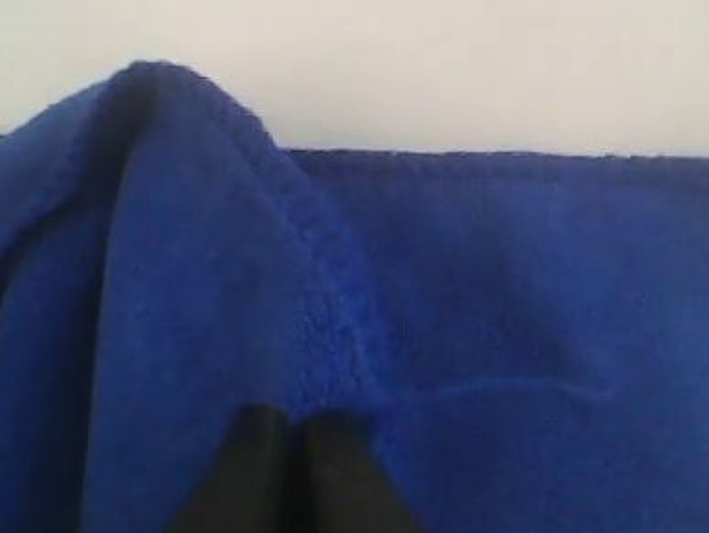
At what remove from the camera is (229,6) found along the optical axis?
0.658 ft

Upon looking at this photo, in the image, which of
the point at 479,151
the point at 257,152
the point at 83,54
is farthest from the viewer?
the point at 83,54

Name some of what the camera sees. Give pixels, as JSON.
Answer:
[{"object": "blue towel", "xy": [185, 244]}]

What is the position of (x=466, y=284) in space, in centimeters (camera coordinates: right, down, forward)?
(2.1, 0.3, 17.1)

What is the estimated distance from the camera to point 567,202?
0.170 metres

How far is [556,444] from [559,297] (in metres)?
0.026

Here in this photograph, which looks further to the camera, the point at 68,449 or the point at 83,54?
the point at 83,54

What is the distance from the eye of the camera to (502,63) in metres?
0.181

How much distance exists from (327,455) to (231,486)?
13mm

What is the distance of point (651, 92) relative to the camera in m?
0.173

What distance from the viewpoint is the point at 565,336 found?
16.5cm

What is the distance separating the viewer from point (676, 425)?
157mm

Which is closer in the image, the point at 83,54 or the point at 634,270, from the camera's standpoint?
the point at 634,270

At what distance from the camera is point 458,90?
7.19 inches

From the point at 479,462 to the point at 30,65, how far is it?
13.8 cm

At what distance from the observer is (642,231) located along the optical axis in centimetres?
16.6

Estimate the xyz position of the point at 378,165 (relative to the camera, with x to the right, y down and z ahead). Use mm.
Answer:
(5, -20, 181)

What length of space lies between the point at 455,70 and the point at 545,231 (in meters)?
0.039
